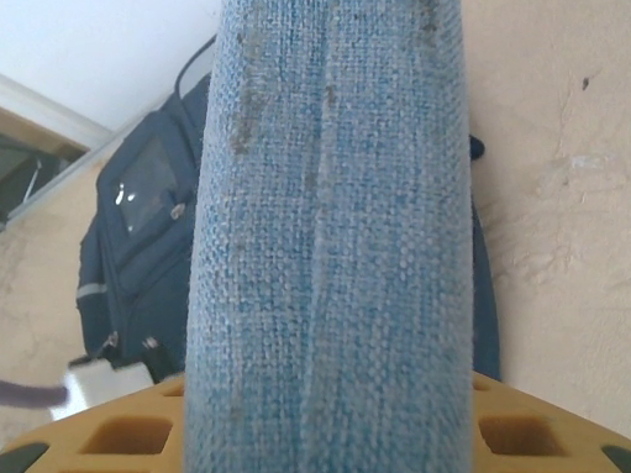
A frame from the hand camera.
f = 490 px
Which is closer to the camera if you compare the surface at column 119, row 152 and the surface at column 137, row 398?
It looks like the surface at column 137, row 398 is nearer.
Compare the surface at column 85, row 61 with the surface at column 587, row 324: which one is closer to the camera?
Looks like the surface at column 587, row 324.
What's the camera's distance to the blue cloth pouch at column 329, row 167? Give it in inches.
Looks like 2.1in.
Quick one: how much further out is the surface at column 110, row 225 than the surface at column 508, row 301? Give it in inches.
About 7.3in further away.
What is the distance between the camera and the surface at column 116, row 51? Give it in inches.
25.7in or so.
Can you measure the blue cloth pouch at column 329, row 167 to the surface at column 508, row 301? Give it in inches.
That's roughly 10.7in.
